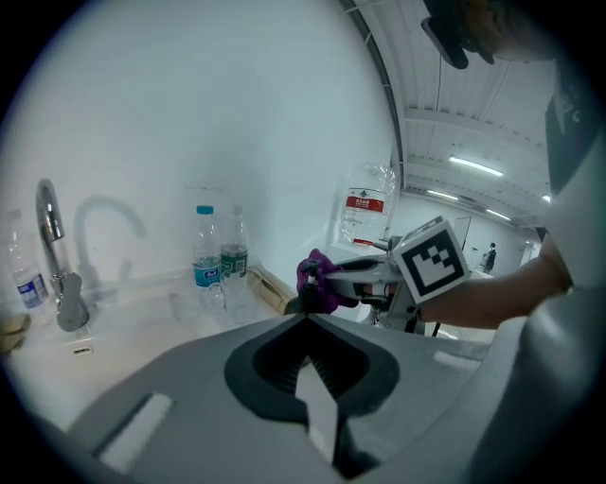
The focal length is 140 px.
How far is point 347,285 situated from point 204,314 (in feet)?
0.99

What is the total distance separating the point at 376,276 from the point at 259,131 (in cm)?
47.0

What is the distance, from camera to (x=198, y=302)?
10.76 inches

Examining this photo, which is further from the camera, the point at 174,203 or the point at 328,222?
the point at 328,222

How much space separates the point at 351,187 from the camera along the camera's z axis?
2.375 feet

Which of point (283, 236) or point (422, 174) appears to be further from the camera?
point (422, 174)

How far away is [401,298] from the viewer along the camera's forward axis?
0.488ft

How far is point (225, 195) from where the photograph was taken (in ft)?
1.12

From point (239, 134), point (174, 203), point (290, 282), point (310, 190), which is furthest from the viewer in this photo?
point (290, 282)

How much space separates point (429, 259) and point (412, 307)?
0.245 ft

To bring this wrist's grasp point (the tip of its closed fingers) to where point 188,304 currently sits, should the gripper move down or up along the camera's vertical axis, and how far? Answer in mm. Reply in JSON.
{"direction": "down", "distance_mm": 89}

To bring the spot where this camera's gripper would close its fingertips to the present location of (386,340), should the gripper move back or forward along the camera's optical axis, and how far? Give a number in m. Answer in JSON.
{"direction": "back", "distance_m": 0.048}

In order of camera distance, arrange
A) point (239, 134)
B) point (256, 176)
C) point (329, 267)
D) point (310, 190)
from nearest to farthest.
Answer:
point (329, 267) < point (239, 134) < point (256, 176) < point (310, 190)

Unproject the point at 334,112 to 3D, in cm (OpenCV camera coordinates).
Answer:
(15.5, -67.6, 58.0)

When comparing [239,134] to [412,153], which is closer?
[239,134]

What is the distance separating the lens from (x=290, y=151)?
463mm

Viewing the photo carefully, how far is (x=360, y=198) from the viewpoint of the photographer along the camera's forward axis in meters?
0.67

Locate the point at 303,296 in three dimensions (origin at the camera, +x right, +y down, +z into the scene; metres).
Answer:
(-0.002, 0.069, 0.178)

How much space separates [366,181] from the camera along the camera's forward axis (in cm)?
68.3

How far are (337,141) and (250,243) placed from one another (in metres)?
0.70

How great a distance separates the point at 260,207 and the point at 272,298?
281mm

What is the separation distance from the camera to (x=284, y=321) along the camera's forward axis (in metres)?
0.09

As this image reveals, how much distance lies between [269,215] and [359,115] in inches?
40.28

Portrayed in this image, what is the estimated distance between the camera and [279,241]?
0.56 meters

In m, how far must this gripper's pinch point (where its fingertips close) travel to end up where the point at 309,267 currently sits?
0.06

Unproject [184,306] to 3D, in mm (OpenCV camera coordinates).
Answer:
(-271, 144, 248)

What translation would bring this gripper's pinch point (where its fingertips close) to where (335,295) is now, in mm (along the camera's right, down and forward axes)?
(39, 26, 96)
